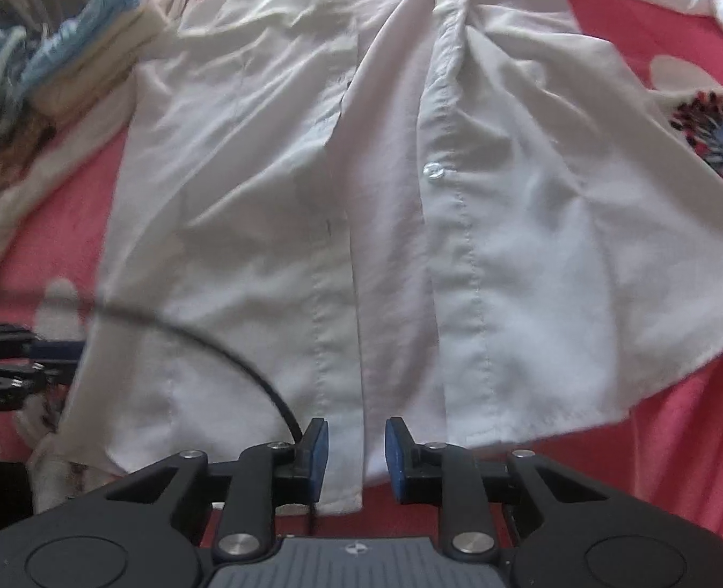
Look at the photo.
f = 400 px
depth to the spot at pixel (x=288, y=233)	214 mm
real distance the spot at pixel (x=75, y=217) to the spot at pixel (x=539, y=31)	418 mm
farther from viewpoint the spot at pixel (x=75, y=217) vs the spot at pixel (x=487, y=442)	the spot at pixel (x=75, y=217)
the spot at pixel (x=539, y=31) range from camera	222 mm
